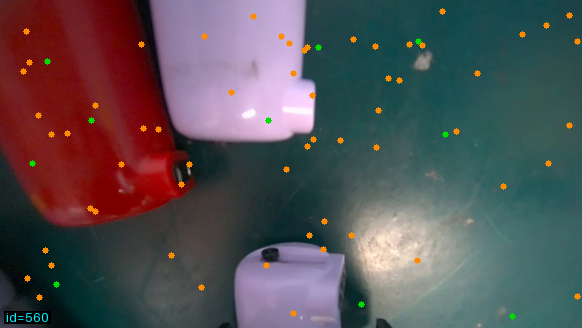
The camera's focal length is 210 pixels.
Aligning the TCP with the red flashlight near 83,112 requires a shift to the left.
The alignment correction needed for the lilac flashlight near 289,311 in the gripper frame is 0.2 inches to the left and 1.0 inches up.
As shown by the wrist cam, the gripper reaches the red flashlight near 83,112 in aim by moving up.
